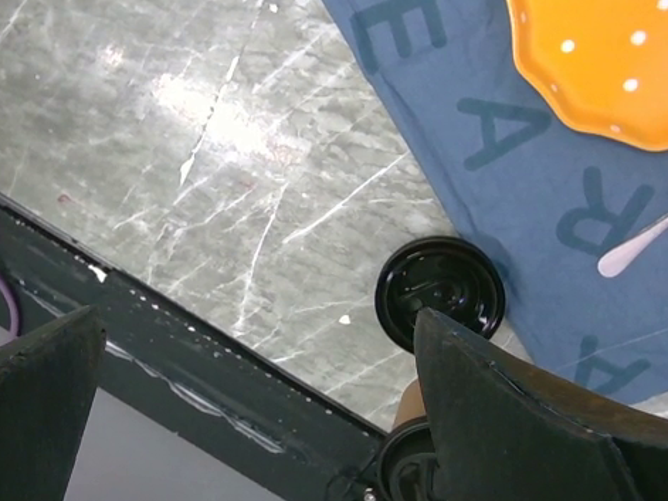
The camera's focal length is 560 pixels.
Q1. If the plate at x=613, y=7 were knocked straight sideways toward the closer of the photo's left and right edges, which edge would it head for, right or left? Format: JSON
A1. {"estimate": "right"}

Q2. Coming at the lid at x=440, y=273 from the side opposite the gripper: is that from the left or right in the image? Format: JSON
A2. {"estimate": "right"}

